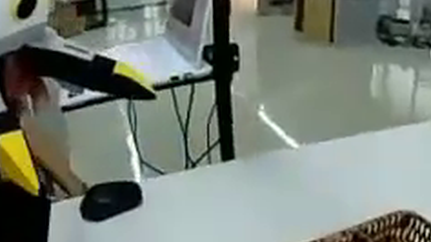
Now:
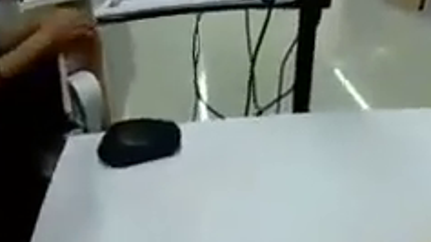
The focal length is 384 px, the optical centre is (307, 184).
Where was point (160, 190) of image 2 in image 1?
[134, 232]
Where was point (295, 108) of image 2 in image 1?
[223, 156]
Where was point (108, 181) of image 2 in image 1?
[93, 231]
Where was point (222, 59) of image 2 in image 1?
[155, 122]
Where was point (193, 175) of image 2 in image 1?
[157, 217]
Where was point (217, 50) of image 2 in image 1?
[143, 109]
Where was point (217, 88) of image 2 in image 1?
[153, 148]
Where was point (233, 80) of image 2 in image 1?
[169, 142]
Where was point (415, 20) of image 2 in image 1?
[327, 52]
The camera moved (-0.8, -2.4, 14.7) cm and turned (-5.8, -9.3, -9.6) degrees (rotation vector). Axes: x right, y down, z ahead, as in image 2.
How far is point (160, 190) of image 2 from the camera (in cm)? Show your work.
Same point in image 1: (134, 232)
Lens distortion: too large to triangulate
Depth by eye ≈ 37.4 cm
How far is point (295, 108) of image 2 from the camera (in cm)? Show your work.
Same point in image 1: (223, 156)
Lens distortion: small
Corrected for the turn = (223, 156) rotated by (5.8, 9.3, 9.6) degrees = (295, 109)
Parallax in y = 109 - 108 = 1 px, too small to triangulate
Depth by eye ≈ 75.5 cm
